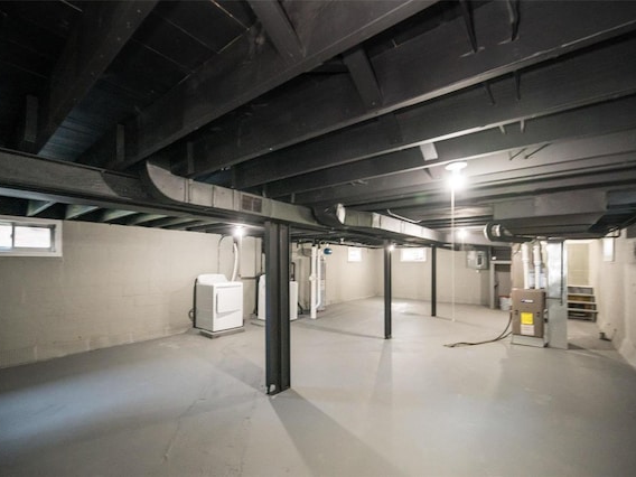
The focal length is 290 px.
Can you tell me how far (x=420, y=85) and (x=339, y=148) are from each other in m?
0.71

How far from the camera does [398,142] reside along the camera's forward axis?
4.81 ft

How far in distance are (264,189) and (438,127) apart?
5.43ft

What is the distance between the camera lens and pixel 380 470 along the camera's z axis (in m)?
1.79

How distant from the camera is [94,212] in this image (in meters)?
3.78

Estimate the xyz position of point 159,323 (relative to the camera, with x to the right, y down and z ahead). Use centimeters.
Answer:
(-268, 142, 473)

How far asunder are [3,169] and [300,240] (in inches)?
214

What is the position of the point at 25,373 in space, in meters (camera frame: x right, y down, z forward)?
(-3.34, 1.53, 3.13)

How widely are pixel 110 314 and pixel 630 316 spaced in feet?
24.3

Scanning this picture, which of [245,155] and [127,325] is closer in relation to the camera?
[245,155]

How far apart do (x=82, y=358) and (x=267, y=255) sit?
9.88 ft

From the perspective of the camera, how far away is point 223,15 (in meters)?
0.92

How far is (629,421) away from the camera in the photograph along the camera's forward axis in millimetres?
2450

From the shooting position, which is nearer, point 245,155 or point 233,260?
point 245,155

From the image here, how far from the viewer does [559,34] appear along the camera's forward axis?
0.82 metres

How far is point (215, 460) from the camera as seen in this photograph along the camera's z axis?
1840mm

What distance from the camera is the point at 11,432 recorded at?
2.06m

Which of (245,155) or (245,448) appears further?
(245,448)

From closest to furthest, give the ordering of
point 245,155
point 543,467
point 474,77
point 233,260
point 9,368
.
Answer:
point 474,77 < point 245,155 < point 543,467 < point 9,368 < point 233,260

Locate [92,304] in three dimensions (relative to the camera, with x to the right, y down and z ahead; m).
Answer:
(-3.24, 0.94, 3.98)

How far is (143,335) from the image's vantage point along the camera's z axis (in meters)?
4.52

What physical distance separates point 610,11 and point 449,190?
5.38 feet

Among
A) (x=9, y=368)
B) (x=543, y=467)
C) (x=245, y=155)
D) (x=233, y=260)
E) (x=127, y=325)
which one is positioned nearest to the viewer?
(x=245, y=155)
